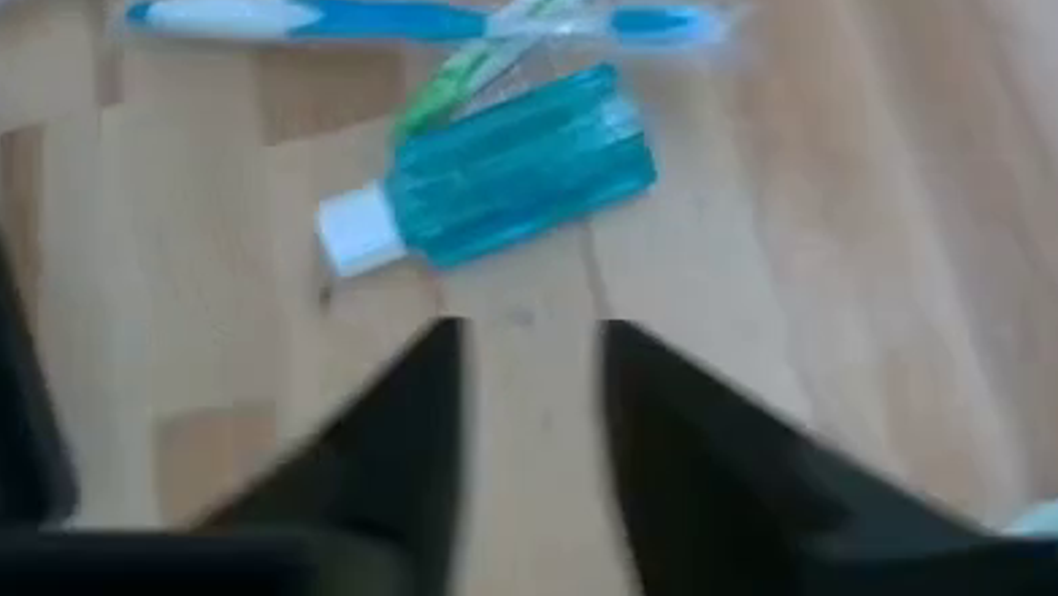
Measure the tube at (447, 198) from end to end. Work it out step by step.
True size ≈ 9.0 cm
Endpoints: (323, 249), (638, 121)
Size in the image = sqrt((638 - 323)^2 + (249 - 121)^2) = 340 px
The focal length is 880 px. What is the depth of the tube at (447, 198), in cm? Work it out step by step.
Distance from the camera = focal length * true size / size in the image = 880 * 9.0 / 340 = 23.3 cm
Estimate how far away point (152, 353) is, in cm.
25.5
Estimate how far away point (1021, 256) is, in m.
0.227
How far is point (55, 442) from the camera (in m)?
0.248
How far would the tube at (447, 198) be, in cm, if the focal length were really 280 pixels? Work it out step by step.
Distance from the camera = focal length * true size / size in the image = 280 * 9.0 / 340 = 7.4 cm
